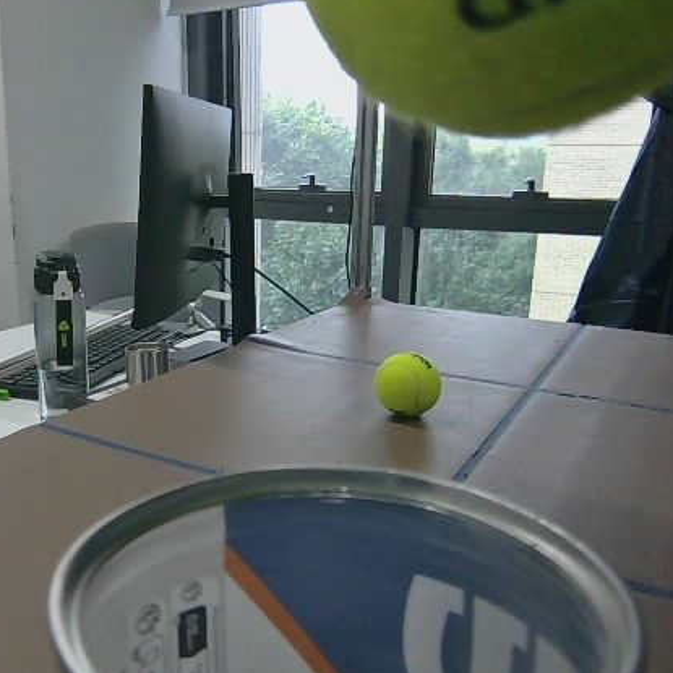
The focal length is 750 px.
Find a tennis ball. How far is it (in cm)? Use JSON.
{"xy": [409, 385], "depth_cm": 75.9}
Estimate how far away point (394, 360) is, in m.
0.782
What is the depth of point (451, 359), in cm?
101.2
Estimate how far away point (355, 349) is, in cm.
105.7
